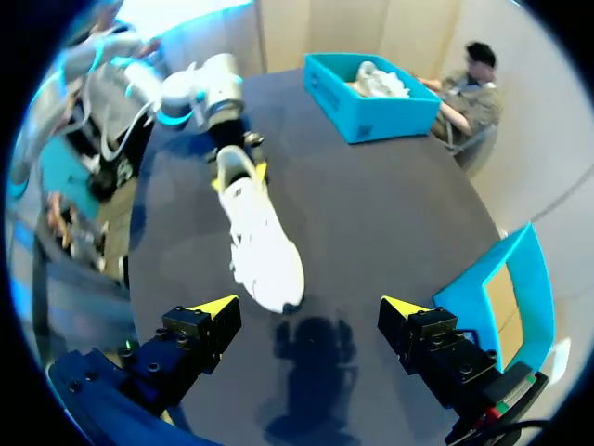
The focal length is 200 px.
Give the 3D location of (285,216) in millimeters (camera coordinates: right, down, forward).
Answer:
(-49, -24, 384)

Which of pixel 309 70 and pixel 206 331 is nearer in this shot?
pixel 206 331

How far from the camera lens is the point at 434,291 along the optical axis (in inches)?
12.66

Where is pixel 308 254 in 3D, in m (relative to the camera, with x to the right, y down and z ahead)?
(-0.003, 0.047, 0.354)

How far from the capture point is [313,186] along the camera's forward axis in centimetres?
41.3

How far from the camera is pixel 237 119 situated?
0.309 metres

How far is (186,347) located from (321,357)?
0.974 ft

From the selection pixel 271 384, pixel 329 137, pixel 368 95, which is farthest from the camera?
pixel 368 95

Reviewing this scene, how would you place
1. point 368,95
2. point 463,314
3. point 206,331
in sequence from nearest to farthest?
point 206,331 < point 463,314 < point 368,95

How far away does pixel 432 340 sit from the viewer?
2.43 inches

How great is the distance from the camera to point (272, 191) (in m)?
0.407

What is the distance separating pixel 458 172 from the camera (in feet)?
1.476

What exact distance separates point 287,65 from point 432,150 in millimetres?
1893

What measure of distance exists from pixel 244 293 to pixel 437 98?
695 mm

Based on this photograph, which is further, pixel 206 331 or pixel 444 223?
pixel 444 223

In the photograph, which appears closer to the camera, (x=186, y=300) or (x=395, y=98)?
(x=186, y=300)

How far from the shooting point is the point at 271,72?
4.807 ft

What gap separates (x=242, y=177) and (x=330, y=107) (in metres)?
0.321

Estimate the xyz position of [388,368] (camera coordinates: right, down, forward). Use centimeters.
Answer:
(14.2, 25.3, 26.7)

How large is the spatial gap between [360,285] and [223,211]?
1.029 feet

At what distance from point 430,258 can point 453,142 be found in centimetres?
116.8

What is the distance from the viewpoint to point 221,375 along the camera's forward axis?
257 mm

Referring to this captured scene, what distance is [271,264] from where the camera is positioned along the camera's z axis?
27.6 cm
